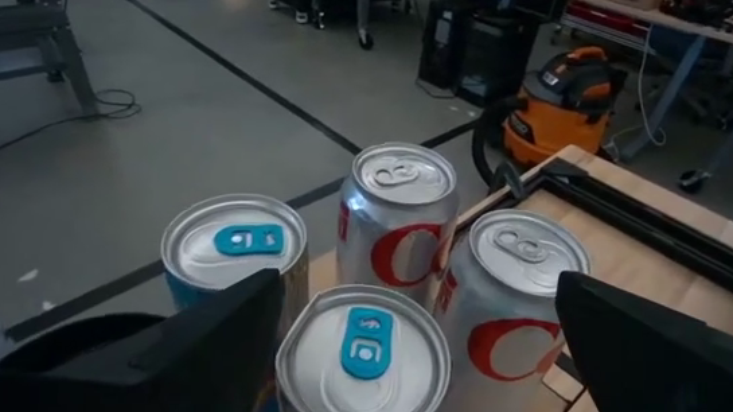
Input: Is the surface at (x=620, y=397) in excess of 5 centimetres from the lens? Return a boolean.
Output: True
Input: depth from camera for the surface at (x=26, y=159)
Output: 198 centimetres
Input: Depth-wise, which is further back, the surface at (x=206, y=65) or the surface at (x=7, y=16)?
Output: The surface at (x=206, y=65)
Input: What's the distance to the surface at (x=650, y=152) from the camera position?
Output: 255 centimetres
